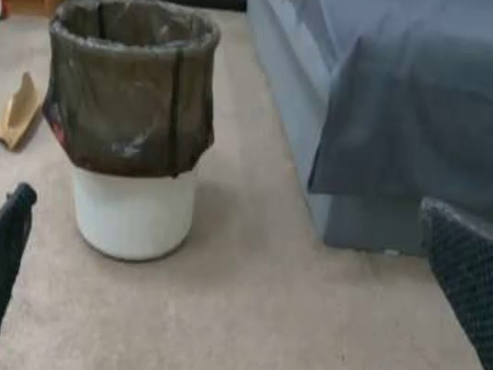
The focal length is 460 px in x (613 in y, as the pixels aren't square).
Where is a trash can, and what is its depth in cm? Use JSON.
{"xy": [128, 105], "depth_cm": 58.4}
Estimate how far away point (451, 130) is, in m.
0.631
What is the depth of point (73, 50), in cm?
56.8
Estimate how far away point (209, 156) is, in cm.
97.4
